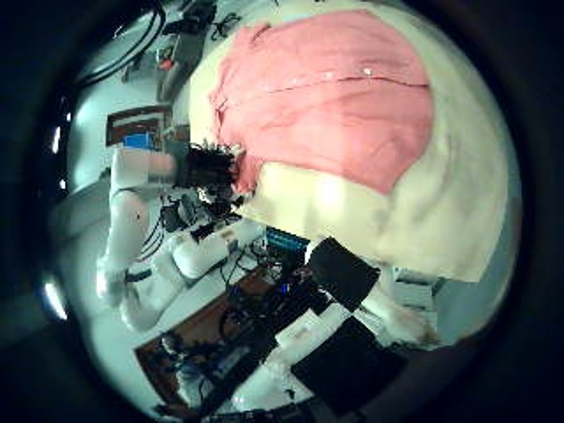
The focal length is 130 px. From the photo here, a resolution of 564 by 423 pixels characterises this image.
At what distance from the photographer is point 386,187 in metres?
0.190

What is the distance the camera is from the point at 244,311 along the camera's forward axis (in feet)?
0.787

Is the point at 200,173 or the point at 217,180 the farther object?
the point at 217,180

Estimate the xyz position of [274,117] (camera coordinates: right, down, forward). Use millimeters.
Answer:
(-7, -218, 280)

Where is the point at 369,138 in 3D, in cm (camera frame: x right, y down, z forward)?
(16.3, -12.3, 18.6)

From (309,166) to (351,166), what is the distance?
0.286 ft

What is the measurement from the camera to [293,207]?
34.2cm

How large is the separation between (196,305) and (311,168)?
1791 millimetres

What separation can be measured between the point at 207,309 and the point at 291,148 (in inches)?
67.72

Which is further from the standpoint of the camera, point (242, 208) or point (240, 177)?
point (242, 208)

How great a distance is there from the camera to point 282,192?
34.9 cm

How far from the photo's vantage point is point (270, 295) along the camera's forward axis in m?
0.327

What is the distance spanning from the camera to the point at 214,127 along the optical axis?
43.6 centimetres

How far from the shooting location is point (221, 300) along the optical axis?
4.164 feet

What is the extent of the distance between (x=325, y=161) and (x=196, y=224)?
240.8 cm

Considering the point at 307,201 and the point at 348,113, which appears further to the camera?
the point at 307,201

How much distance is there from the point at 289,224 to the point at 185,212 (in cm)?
214.7

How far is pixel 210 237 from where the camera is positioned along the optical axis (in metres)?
0.401

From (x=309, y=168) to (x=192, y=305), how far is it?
5.921 feet

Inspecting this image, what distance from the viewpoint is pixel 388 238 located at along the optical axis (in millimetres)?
214

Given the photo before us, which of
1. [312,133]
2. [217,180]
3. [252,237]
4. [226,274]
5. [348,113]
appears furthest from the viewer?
[226,274]

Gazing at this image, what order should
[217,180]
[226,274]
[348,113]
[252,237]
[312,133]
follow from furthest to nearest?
[226,274] > [252,237] > [217,180] > [312,133] > [348,113]

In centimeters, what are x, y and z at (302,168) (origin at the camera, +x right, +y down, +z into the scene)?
(5.7, -8.9, 28.9)
